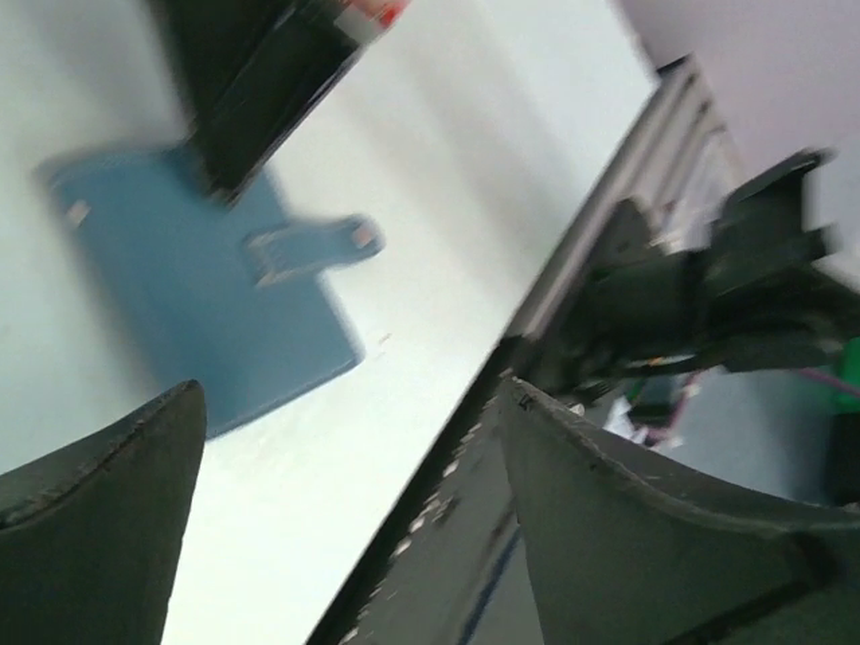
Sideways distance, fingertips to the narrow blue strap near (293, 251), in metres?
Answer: 0.023 m to the left, more or less.
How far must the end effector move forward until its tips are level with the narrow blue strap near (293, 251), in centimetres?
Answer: It's 8.4 cm.
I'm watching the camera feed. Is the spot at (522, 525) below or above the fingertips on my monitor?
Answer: In the picture, the spot at (522, 525) is below the fingertips.
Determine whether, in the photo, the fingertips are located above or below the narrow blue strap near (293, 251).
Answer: The fingertips appear below the narrow blue strap near (293, 251) in the photo.
